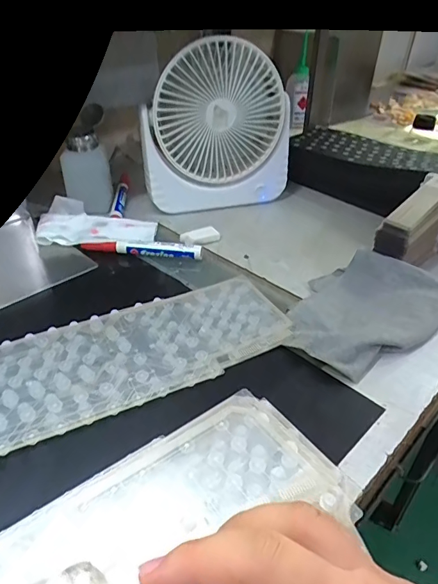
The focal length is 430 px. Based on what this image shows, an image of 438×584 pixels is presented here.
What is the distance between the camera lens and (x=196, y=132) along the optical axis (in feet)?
1.798

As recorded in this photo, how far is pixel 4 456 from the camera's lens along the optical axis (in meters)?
0.291

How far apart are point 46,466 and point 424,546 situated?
1.185m

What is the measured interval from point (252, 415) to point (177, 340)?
104 mm

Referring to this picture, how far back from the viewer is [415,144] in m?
0.933

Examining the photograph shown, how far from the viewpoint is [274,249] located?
51.5cm

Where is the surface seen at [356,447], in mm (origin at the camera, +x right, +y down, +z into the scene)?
(96, 108, 299)

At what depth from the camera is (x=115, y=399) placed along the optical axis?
1.063ft

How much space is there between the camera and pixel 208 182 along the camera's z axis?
1.892 ft

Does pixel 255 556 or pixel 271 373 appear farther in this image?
pixel 271 373

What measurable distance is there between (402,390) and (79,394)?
25.3 cm

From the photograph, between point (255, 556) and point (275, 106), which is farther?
point (275, 106)

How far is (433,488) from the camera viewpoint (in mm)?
1133

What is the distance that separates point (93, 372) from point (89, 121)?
356 mm

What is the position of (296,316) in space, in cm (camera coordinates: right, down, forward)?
(7.2, 2.3, 39.8)

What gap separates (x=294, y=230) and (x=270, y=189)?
81 mm

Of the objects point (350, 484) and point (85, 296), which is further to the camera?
point (85, 296)

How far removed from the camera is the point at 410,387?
1.137 feet

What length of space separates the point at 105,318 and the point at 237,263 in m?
0.171

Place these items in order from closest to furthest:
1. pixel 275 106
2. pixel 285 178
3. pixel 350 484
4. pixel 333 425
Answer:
pixel 350 484 → pixel 333 425 → pixel 275 106 → pixel 285 178

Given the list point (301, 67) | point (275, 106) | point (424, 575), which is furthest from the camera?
point (424, 575)

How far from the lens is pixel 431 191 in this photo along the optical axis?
475mm

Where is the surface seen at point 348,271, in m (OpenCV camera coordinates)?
(0.137, -0.022, 0.459)
